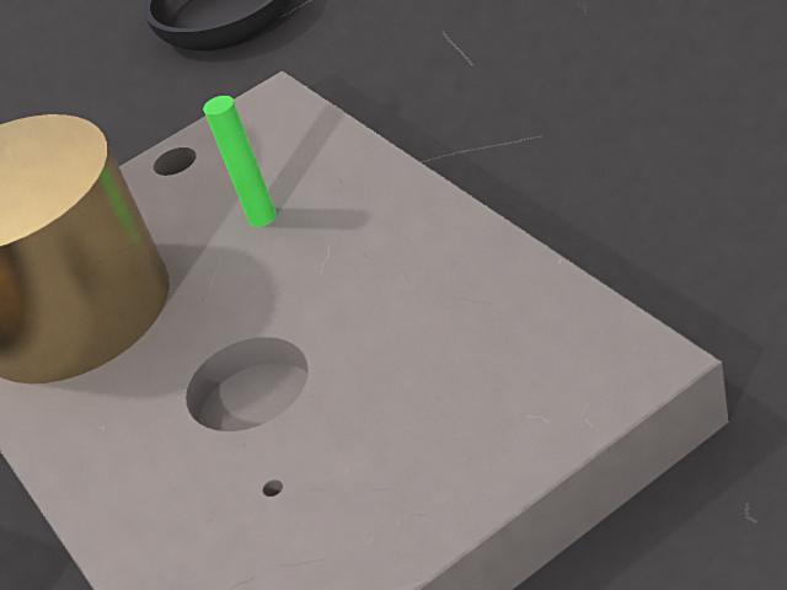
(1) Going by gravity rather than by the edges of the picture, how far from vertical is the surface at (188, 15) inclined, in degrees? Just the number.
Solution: 90
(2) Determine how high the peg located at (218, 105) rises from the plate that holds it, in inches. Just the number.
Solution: 1.5
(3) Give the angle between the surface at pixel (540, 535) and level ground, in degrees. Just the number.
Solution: 90
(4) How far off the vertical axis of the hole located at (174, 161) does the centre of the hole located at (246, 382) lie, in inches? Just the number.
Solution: 3.9
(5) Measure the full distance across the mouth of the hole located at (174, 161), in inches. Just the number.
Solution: 0.5
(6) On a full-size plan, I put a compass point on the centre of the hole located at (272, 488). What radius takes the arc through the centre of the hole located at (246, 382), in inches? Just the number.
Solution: 1.4
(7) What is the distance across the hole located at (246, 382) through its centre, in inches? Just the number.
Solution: 1.2
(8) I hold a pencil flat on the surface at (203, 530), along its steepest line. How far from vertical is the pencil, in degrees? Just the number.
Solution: 90
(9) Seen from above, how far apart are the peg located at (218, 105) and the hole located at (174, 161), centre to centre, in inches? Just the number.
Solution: 1.8
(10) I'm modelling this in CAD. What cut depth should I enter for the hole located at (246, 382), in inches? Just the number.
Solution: 0.4
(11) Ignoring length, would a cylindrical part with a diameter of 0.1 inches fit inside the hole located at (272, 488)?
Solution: yep
